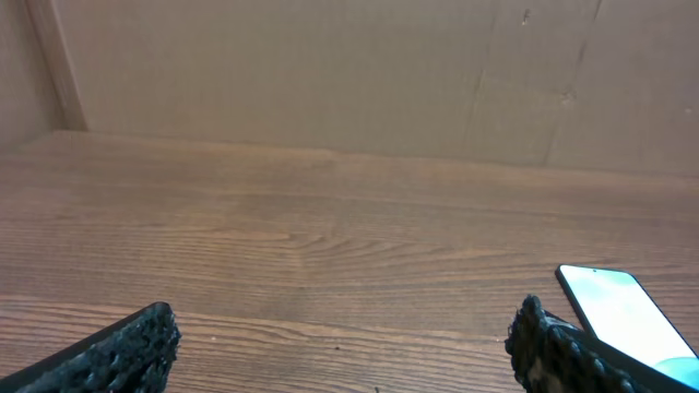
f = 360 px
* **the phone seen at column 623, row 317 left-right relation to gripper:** right
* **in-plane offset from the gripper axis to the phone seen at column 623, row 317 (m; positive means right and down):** [0.24, 0.16]
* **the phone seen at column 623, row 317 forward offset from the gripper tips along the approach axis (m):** 0.16
